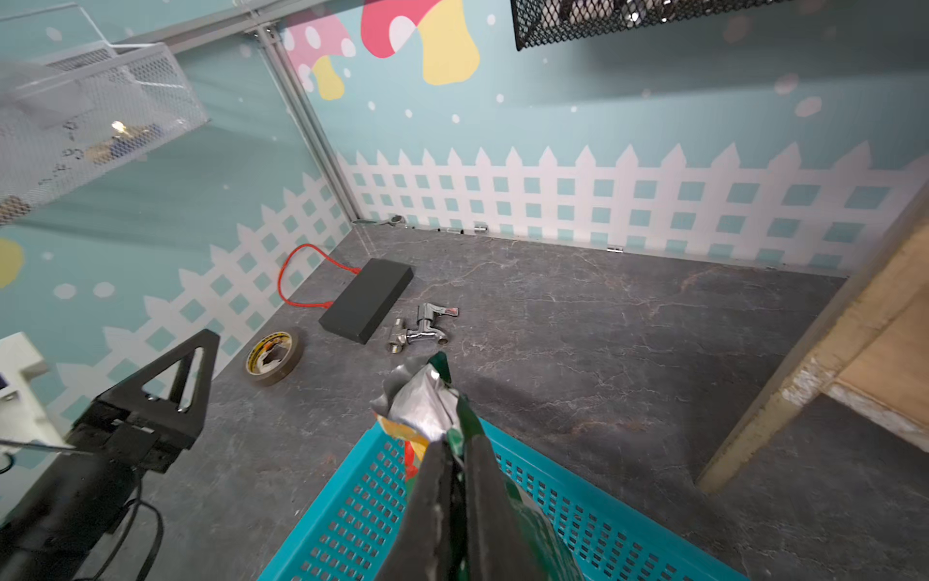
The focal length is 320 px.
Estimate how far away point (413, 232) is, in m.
0.74
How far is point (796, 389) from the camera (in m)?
0.19
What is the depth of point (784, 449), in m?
0.33
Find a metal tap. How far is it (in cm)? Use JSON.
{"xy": [404, 335], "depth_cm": 51.1}
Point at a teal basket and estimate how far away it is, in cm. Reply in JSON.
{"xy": [337, 545], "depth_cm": 29.7}
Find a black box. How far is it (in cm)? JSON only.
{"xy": [353, 317], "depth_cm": 55.9}
